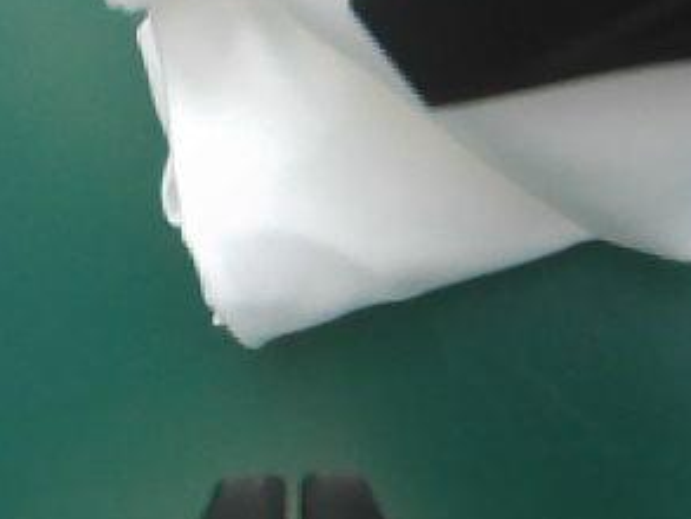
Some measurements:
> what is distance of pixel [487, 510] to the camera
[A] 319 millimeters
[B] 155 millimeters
A
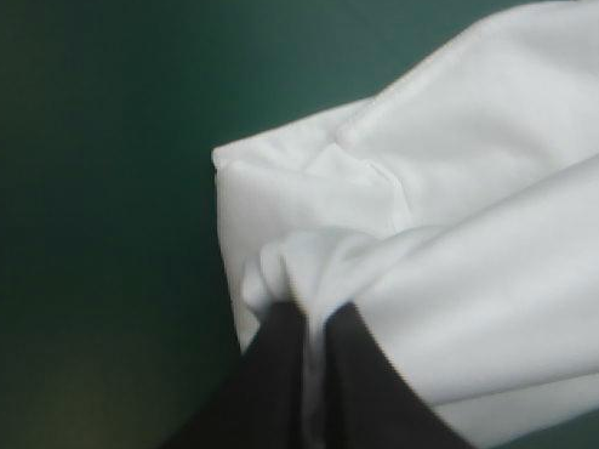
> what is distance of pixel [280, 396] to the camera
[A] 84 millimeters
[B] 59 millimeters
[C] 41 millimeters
A
